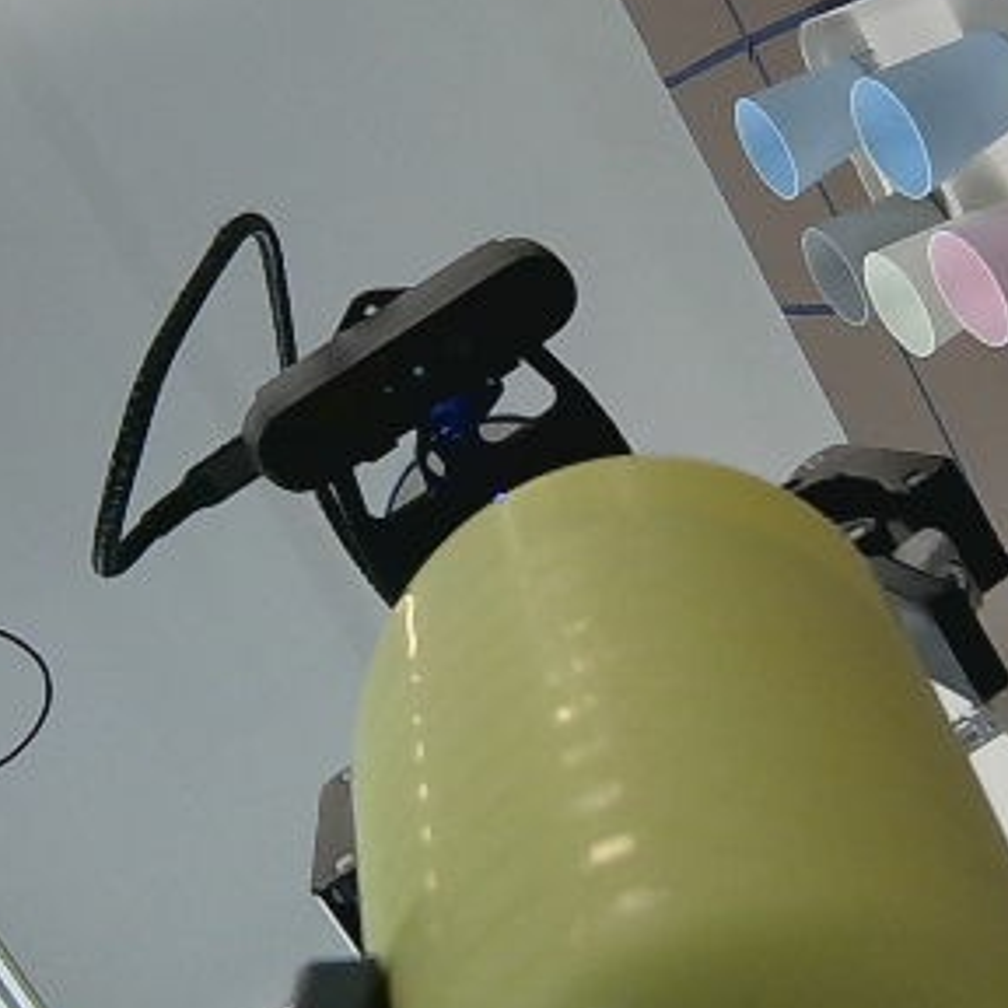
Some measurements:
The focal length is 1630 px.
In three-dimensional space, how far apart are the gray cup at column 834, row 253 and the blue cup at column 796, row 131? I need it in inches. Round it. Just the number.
4
